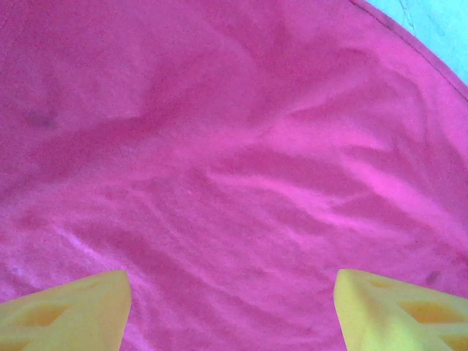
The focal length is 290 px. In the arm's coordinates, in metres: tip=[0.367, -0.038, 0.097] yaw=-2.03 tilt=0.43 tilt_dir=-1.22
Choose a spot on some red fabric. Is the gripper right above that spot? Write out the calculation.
Red fabric: pixel (231, 153)
Going straight down, the gripper lands at: (190, 218)
Offset right in the image ≈ 0.025 m
Offset up in the image ≈ 0.038 m
Image right, in the arm's axes = (cos(yaw), sin(yaw)) = (cos(-2.03), sin(-2.03)) = (-0.443, -0.896)
Image up, in the arm's axes = (-sin(yaw), cos(yaw)) = (0.896, -0.443)
Move = offset right × image right + offset up × image up = 0.025 × (-0.443, -0.896) + 0.038 × (0.896, -0.443) = (0.023, -0.039) m
Target = tip + move = (0.367, -0.038) + (0.023, -0.039) = (0.390, -0.077) m
Length of the move = √(0.023² + (-0.039)²) = 0.045 m
Lined up (within 0.02 m)? 0.045 ≥ 0.02, so no
